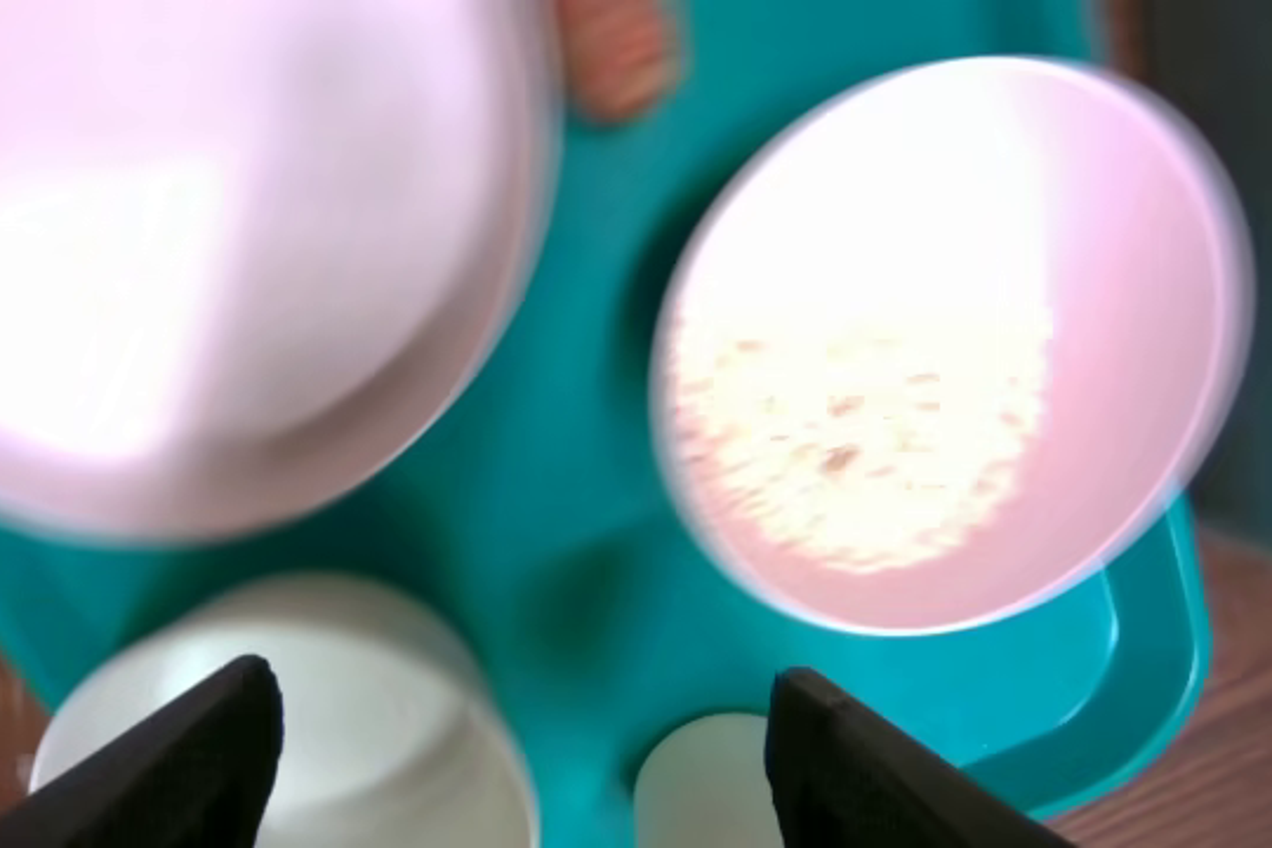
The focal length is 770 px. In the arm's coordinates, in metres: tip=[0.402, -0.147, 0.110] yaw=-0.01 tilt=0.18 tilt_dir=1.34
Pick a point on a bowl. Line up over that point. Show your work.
Bowl: at (992, 187)
Spot straight below the gripper: (506, 434)
Gap right in the picture: about 0.100 m
Gap up in the picture: about 0.064 m
Picture right, in the arm's axes = (cos(yaw), sin(yaw)) = (cos(-0.01), sin(-0.01)) = (1.000, -0.010)
Picture up, in the arm's axes = (-sin(yaw), cos(yaw)) = (0.010, 1.000)
Move = gap right * picture right + gap up * picture up = 0.100 * (1.000, -0.010) + 0.064 * (0.010, 1.000) = (0.101, 0.063) m
Target = tip + move = (0.402, -0.147) + (0.101, 0.063) = (0.503, -0.084) m
Length of the move = sqrt(0.101^2 + 0.063^2) = 0.119 m
Lined up before the move (within 0.02 m)? 0.119 >= 0.02, so no
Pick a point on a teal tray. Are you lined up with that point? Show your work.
Teal tray: at (512, 521)
Spot straight below the gripper: (506, 434)
Gap right in the picture: about 0.002 m
Gap up in the picture: about -0.025 m
Picture right, in the arm's axes = (cos(yaw), sin(yaw)) = (cos(-0.01), sin(-0.01)) = (1.000, -0.010)
Picture up, in the arm's axes = (-sin(yaw), cos(yaw)) = (0.010, 1.000)
Move = gap right * picture right + gap up * picture up = 0.002 * (1.000, -0.010) + (-0.025) * (0.010, 1.000) = (0.002, -0.025) m
Target = tip + move = (0.402, -0.147) + (0.002, -0.025) = (0.404, -0.172) m
Length of the move = sqrt(0.002^2 + (-0.025)^2) = 0.025 m
Lined up (within 0.02 m)? 0.025 >= 0.02, so no
